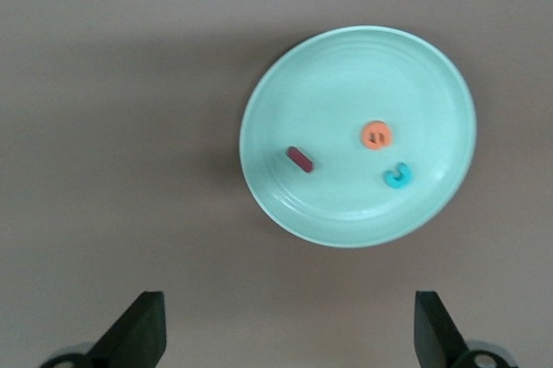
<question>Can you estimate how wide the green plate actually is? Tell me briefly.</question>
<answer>The width across the green plate works out to 19.7 cm.</answer>
